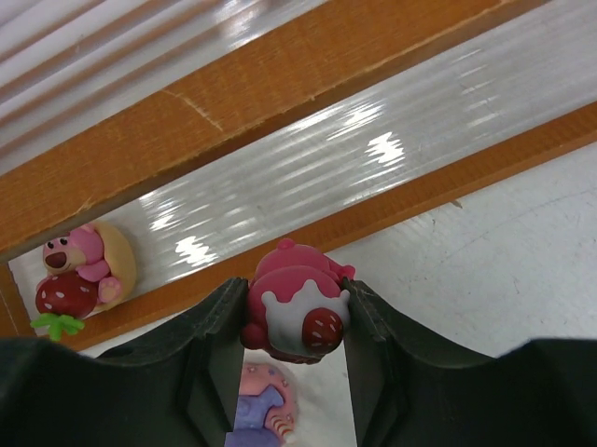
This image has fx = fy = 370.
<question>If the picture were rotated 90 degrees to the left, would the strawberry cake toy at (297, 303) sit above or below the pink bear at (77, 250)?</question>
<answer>Above.</answer>
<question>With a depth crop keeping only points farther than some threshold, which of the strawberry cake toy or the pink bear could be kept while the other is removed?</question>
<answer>The pink bear.</answer>
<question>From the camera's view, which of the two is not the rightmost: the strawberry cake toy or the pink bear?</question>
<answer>The pink bear.</answer>
